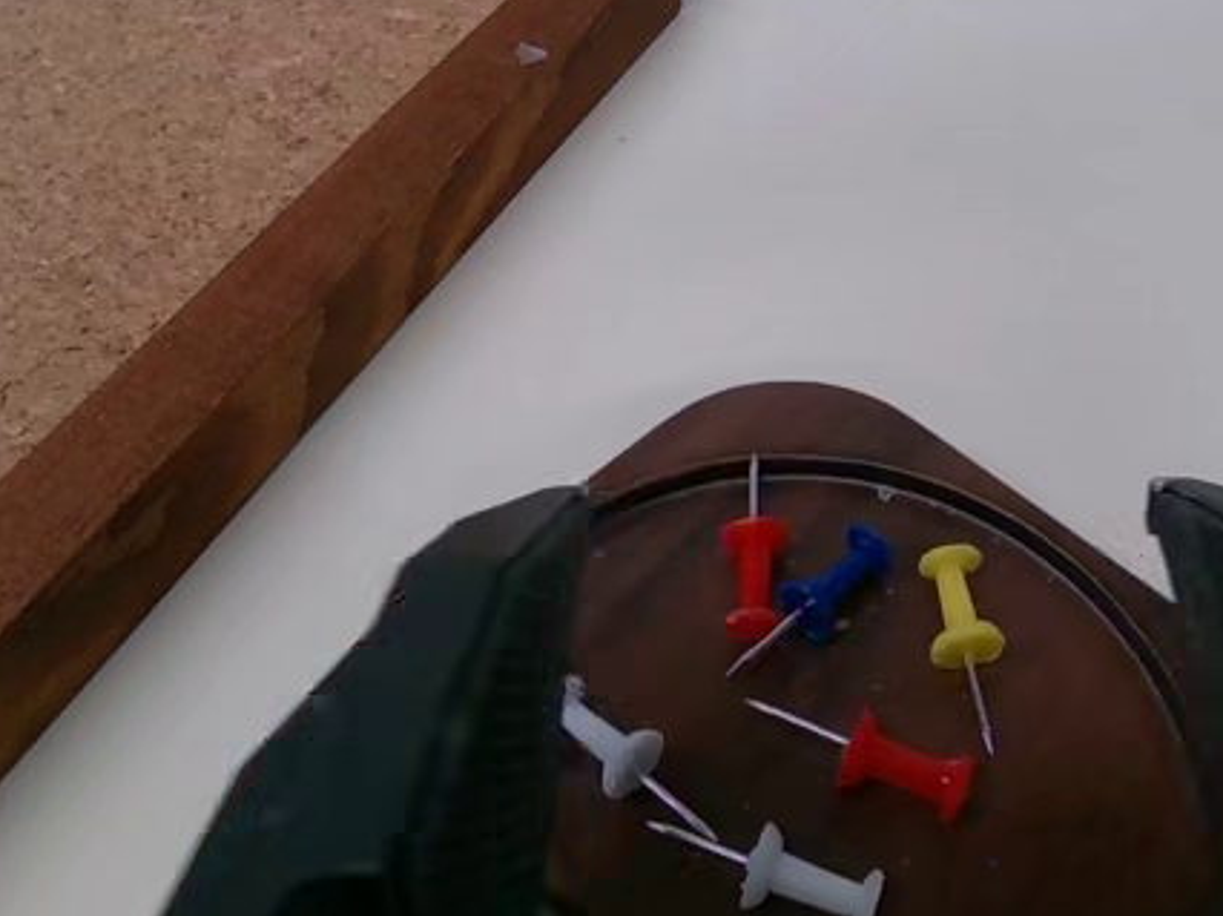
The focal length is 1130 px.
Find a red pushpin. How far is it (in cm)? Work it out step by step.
Pixel: (877, 756)
Edges: (744, 699), (966, 801)
Apparent span = √((966 − 744)² + (801 − 699)²) = 244 px
True span ≈ 2.6 cm
Distance from the camera = focal length × true span / apparent span = 1130 × 2.6 / 244 = 12.0 cm
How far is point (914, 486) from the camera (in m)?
0.139
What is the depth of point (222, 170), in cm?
17.7
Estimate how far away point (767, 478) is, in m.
0.140
